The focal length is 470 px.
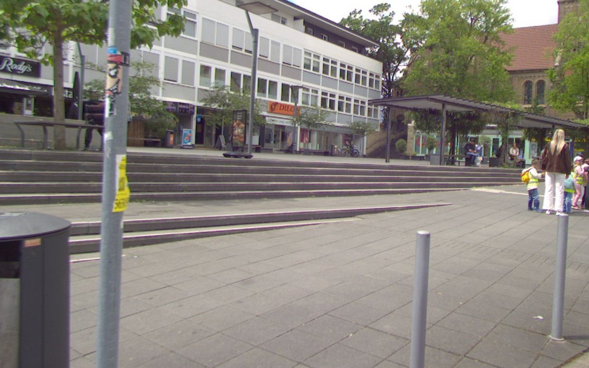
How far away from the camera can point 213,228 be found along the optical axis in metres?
6.95

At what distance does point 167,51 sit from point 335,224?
28593mm

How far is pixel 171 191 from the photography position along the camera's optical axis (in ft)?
29.5

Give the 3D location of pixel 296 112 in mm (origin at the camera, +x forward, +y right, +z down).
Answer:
(35796, 178, -5238)

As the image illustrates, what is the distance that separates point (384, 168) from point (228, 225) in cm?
740

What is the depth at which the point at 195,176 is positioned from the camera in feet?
32.0

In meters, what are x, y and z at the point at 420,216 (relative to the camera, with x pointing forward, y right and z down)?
(8.94, 2.41, 0.60)

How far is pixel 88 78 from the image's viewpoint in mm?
29332

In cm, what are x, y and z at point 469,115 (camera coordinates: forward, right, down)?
(2225, 857, -321)

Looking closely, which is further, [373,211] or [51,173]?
[373,211]

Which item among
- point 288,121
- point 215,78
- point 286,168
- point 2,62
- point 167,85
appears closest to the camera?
point 286,168

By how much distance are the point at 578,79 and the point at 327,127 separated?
80.5 feet

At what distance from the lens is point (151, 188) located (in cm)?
892

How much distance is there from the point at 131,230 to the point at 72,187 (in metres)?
2.27

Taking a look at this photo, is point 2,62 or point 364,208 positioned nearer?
point 364,208

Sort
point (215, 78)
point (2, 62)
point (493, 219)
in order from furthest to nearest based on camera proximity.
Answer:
point (215, 78)
point (2, 62)
point (493, 219)

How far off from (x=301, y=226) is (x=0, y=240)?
398 cm

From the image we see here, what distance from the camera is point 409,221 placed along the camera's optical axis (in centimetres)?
834

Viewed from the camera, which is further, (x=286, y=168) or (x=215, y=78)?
(x=215, y=78)

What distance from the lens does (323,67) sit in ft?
153

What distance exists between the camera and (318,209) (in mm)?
8530

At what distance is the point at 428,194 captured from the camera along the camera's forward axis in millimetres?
12446

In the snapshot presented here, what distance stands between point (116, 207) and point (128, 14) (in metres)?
6.29
